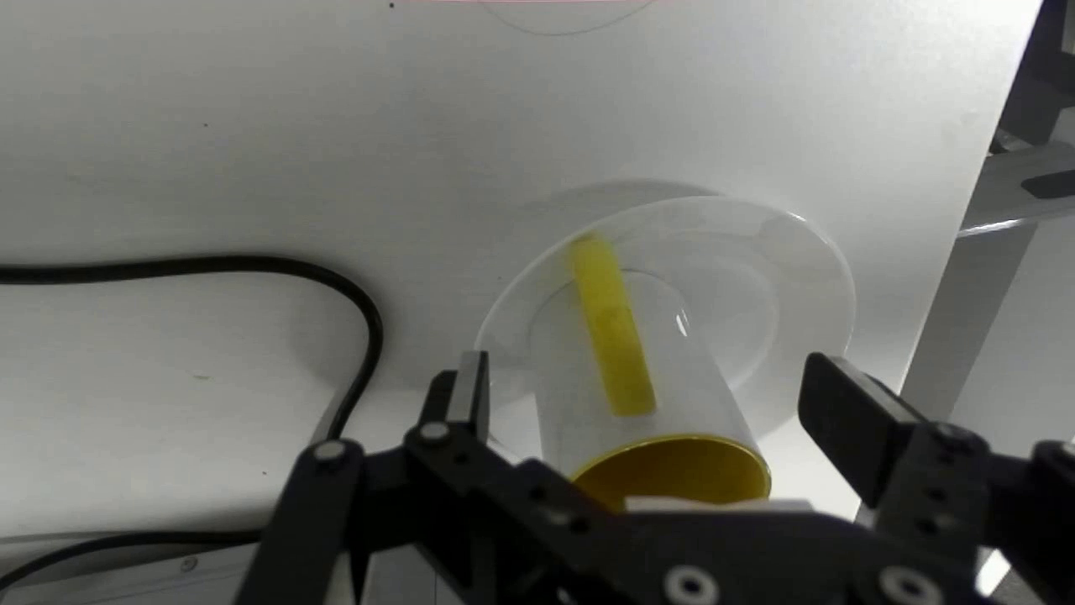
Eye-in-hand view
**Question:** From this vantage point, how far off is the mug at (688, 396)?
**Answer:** 21 cm

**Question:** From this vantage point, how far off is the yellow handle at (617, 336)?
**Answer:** 20 cm

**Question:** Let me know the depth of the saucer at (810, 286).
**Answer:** 29 cm

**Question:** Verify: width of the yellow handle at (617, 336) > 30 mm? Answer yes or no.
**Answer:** No

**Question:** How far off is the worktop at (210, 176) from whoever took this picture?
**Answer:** 23 cm

